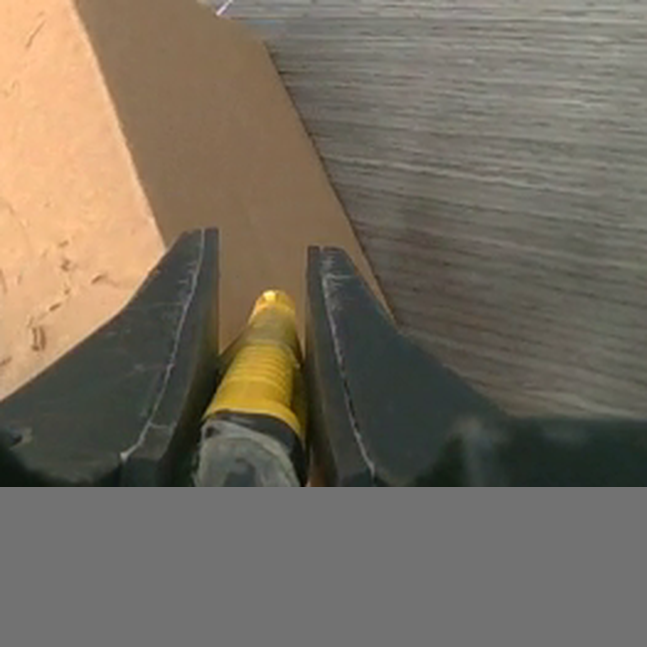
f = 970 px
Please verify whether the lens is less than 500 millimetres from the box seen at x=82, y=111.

Yes.

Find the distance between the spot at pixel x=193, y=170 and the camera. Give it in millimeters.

That's 221 millimetres.

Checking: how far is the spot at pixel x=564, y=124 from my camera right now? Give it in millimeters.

The spot at pixel x=564, y=124 sits about 254 millimetres away.

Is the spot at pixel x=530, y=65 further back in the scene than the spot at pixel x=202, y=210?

Yes.

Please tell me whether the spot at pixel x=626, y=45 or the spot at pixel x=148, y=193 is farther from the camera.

The spot at pixel x=626, y=45 is more distant.

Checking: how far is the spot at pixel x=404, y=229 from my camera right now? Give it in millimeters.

About 282 millimetres from the camera.

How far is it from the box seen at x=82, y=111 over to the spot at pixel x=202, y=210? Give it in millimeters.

roughly 35 millimetres

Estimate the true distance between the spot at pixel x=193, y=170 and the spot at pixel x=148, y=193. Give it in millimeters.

23 millimetres or so.

